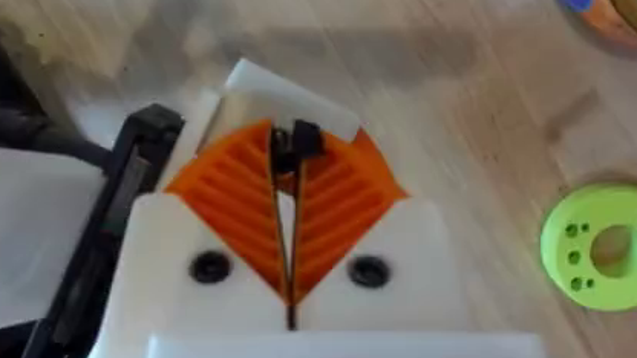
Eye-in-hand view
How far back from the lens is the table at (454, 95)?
About 38.6cm
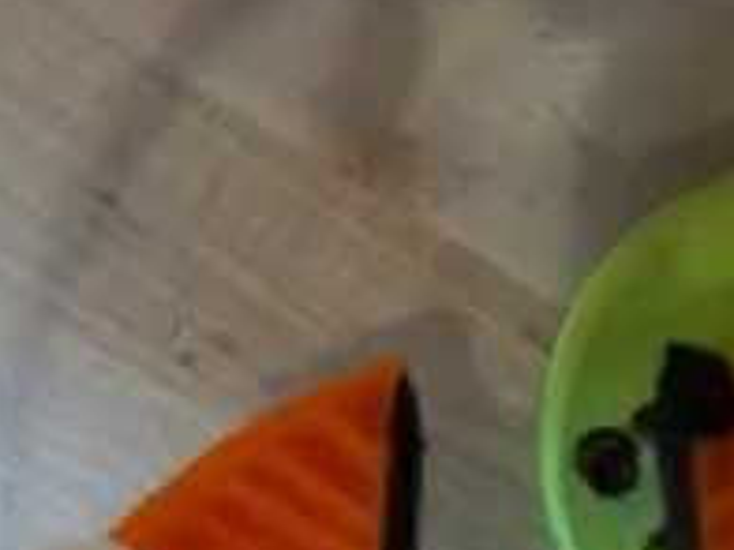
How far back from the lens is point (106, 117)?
About 22.5cm
